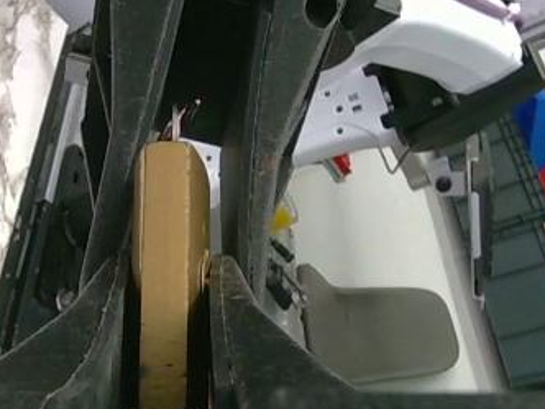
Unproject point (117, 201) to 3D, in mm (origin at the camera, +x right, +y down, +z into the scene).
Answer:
(-36, -1, 146)

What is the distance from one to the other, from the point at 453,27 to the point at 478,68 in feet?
0.214

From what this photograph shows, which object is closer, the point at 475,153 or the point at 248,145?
the point at 248,145

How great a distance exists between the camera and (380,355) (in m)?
2.457

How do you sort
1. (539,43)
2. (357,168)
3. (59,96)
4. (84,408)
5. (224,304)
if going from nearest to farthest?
(84,408) → (224,304) → (59,96) → (539,43) → (357,168)

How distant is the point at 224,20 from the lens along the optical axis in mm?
172

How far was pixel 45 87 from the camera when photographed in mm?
693

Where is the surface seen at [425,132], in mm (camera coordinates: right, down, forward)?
(121, -58, 526)

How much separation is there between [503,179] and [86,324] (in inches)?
109.25

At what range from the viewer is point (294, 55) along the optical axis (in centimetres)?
15.4

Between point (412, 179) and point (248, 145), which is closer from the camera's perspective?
point (248, 145)

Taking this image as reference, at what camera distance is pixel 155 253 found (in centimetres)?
11.4

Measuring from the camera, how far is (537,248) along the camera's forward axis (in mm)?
2509

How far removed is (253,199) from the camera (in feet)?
0.496

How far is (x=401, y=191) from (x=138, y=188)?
2.929 meters

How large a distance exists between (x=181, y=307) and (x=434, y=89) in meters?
0.443

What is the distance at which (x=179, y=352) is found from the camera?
110 mm

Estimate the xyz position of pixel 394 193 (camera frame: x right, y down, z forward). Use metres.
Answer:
(0.547, -0.054, 2.997)

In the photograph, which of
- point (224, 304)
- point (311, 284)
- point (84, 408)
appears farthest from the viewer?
point (311, 284)

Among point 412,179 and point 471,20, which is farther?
point 412,179

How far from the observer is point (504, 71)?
460mm

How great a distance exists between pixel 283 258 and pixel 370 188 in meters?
2.018

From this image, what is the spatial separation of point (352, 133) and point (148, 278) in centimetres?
44.4
